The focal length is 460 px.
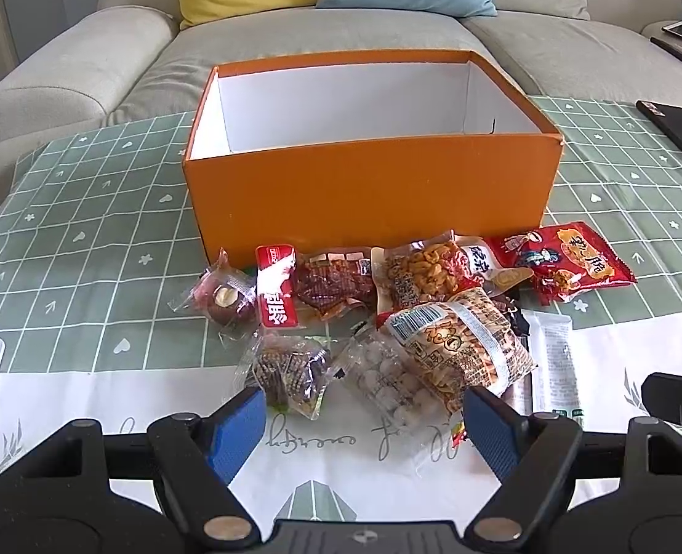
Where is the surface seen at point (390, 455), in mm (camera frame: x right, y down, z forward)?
(30, 111, 271)

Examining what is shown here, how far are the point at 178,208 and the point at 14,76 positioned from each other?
0.631m

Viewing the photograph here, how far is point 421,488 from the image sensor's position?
0.254 metres

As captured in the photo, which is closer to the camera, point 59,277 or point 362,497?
point 362,497

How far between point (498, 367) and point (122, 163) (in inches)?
20.04

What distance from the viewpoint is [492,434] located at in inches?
4.44

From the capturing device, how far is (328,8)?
38.82 inches

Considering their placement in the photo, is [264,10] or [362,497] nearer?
[362,497]

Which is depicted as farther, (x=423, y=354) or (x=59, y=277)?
(x=59, y=277)

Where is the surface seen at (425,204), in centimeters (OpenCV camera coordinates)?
(6.5, -5.6, 35.1)

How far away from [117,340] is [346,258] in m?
0.199

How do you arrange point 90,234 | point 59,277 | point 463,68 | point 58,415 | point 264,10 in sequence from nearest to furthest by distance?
point 58,415, point 59,277, point 90,234, point 463,68, point 264,10

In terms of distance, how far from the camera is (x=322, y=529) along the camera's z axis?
61 mm

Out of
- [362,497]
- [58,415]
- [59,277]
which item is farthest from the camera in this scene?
[59,277]

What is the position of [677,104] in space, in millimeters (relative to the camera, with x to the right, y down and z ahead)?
(680, -359, 701)

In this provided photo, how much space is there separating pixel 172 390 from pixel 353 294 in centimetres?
15.2

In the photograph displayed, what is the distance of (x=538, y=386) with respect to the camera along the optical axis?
286mm

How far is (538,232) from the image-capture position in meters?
0.374

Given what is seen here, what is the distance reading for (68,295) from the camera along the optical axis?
14.81 inches

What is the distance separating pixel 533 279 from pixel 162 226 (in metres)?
0.349

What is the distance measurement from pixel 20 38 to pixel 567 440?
316.9 cm

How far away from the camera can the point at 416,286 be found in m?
0.331

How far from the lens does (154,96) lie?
2.281ft
